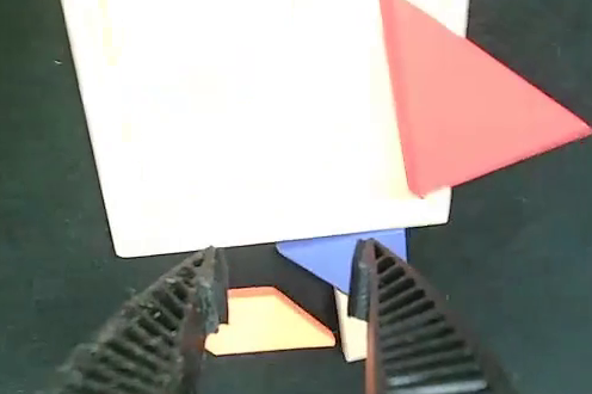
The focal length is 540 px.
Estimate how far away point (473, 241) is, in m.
0.224
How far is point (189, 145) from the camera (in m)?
0.188
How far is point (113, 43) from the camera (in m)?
0.170
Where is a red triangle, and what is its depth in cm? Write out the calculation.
Position in the image: (467, 115)
Edge pixels: (407, 176), (490, 56)
Size in pixels = sqrt((490 - 407)^2 + (176 - 56)^2) = 146 px
Actual size: about 4.9 cm
Depth = focal length * actual size / size in pixels = 540 * 4.9 / 146 = 18.1 cm
